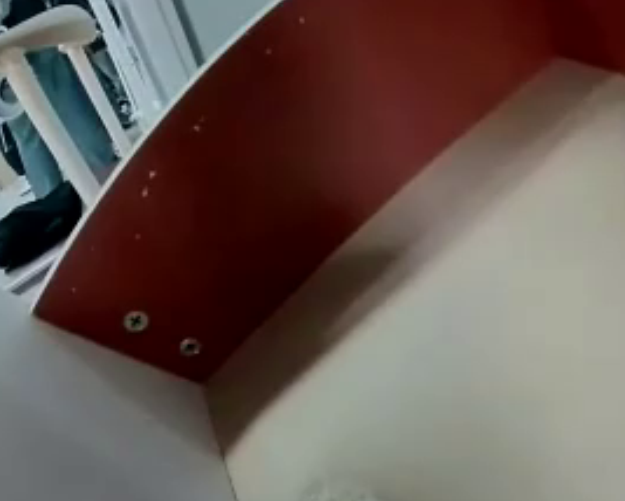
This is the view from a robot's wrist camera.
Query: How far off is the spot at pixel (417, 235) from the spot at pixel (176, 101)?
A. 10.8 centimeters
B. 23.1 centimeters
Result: A
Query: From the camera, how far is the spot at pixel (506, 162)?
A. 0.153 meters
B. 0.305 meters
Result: A
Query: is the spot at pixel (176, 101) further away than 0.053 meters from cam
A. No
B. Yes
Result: B
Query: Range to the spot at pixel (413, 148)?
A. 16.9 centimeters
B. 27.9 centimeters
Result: A
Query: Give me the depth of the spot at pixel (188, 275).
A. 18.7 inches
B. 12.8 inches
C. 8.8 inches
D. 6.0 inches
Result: D
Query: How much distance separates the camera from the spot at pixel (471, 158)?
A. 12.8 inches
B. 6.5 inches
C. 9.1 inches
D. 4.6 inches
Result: B
